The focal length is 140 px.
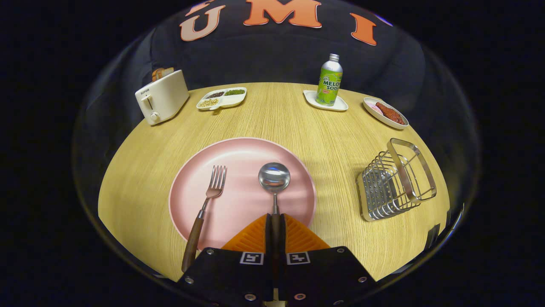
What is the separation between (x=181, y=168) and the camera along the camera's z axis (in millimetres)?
175

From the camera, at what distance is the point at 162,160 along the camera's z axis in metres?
0.223

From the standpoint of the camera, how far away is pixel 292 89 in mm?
467

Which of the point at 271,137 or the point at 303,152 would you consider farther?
the point at 271,137

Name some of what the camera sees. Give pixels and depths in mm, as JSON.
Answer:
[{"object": "pink plate", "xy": [242, 200], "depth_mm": 178}, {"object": "fork", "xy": [215, 189], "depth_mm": 183}, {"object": "spoon", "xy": [274, 181], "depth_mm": 178}]

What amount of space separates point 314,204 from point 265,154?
0.390 feet

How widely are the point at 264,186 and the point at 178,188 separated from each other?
129mm

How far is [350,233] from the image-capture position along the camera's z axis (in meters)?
0.145

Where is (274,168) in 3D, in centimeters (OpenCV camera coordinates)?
(-0.2, 1.4, 18.5)

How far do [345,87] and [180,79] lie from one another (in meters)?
0.760

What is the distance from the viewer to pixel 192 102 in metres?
0.415

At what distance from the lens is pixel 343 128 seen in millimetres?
303

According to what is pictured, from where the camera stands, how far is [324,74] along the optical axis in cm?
28.9

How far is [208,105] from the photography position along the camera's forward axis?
35.6 cm

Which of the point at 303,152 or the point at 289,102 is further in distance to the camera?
the point at 289,102

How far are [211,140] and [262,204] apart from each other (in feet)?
0.609

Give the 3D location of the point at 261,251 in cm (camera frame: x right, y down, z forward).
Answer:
(-1.0, 7.3, 7.6)

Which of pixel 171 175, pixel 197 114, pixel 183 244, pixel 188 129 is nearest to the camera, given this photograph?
pixel 183 244
